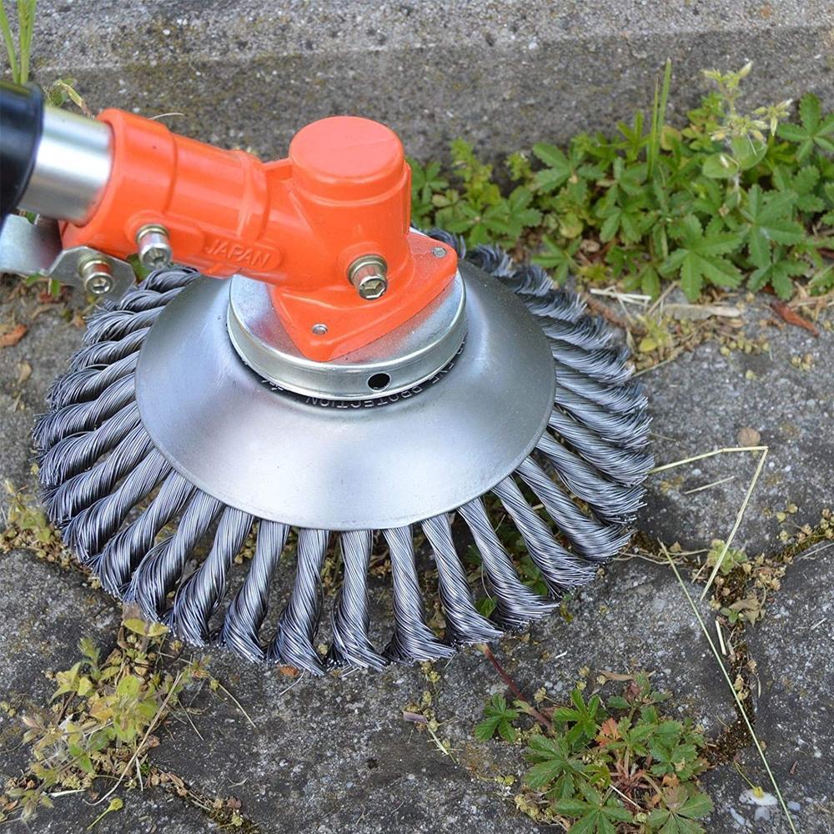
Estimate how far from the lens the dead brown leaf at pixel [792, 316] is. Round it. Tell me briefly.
I'd say 57 cm.
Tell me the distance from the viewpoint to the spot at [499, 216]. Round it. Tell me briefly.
Around 57 cm.
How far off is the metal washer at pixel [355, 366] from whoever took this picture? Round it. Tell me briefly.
Approximately 42 cm.
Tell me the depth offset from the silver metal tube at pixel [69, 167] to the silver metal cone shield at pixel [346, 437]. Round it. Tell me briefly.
by 6 cm
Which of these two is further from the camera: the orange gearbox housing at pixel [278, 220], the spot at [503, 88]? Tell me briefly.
My answer is the spot at [503, 88].
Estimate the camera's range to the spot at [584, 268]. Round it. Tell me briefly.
Estimated at 58 cm.
